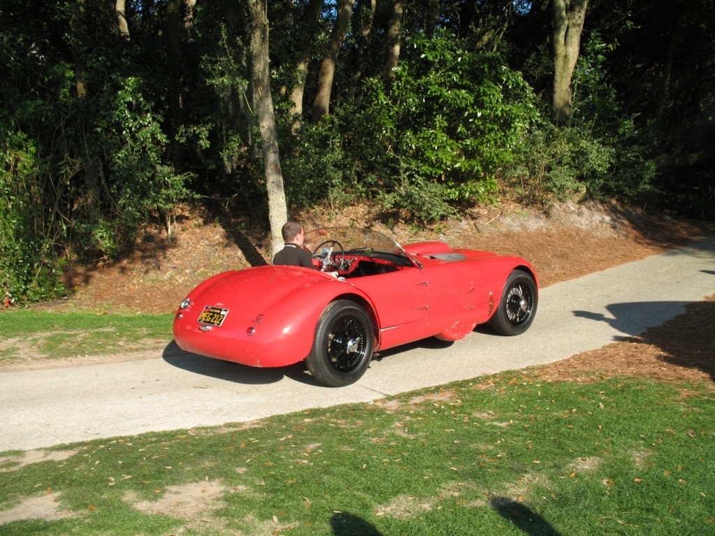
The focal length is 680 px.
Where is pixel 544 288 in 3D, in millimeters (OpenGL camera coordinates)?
(3287, -368, -11969)

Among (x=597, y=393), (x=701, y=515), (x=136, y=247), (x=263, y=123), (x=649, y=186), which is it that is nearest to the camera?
(x=701, y=515)

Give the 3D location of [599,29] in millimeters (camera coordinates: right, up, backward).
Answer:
(7796, 7706, -21984)

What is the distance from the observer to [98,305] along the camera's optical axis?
433 inches

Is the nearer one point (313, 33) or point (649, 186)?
point (313, 33)

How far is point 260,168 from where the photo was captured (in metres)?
13.9

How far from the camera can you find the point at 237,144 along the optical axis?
41.9 ft

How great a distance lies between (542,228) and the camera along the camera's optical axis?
52.6 ft

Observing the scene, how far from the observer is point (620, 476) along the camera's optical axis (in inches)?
175

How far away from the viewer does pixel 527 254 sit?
14.2 metres

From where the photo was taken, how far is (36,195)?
11133mm

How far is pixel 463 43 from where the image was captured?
15.6 m

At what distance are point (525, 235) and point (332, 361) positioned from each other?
9.90m

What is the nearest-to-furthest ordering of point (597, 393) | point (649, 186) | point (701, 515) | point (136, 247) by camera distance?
point (701, 515), point (597, 393), point (136, 247), point (649, 186)

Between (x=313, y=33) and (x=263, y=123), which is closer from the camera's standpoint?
(x=263, y=123)

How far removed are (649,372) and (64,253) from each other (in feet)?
32.0

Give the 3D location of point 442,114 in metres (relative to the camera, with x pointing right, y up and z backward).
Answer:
(1.83, 3.28, -14.61)

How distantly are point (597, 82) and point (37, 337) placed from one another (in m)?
15.7

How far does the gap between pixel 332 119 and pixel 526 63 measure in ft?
29.7

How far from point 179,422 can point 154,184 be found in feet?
26.3

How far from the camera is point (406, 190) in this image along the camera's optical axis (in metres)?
14.6

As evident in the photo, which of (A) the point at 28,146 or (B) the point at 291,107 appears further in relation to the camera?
(B) the point at 291,107

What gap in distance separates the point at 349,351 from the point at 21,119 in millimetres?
7638
